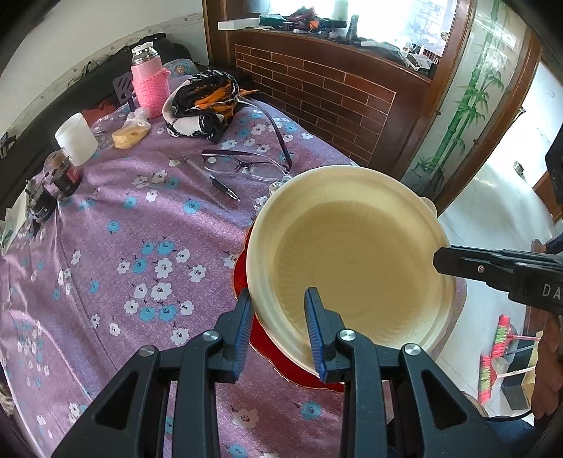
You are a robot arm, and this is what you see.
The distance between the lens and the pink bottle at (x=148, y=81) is 30 centimeters.
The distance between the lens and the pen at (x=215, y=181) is 28 centimeters.
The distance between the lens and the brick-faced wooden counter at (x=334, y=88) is 71 centimeters.
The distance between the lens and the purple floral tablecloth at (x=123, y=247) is 24 centimeters.
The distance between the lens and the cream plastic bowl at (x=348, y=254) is 16 centimeters.
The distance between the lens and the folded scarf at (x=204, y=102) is 32 centimeters.
